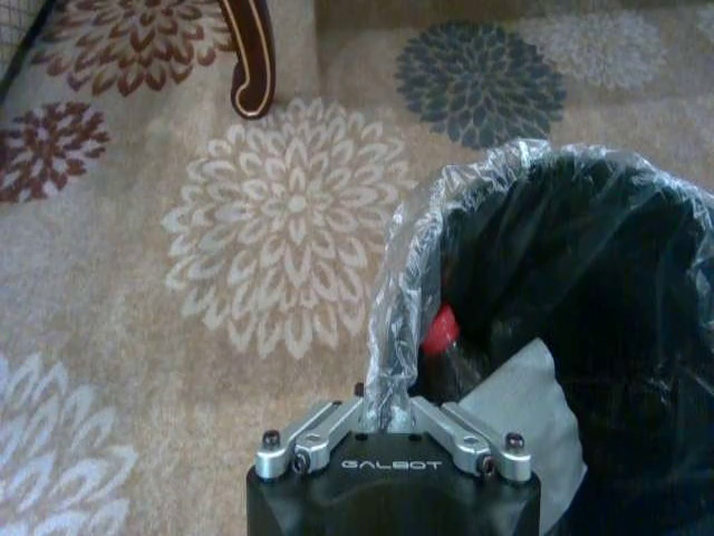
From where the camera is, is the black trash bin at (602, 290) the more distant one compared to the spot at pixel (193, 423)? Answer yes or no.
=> No.
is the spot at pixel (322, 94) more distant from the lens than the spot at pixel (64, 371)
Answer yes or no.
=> Yes.
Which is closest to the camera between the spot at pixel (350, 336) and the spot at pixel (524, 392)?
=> The spot at pixel (524, 392).
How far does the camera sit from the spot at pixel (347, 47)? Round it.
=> About 0.84 m.
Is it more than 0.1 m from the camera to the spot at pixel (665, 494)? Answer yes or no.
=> Yes.
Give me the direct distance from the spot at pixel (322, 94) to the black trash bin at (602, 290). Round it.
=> About 0.65 m.
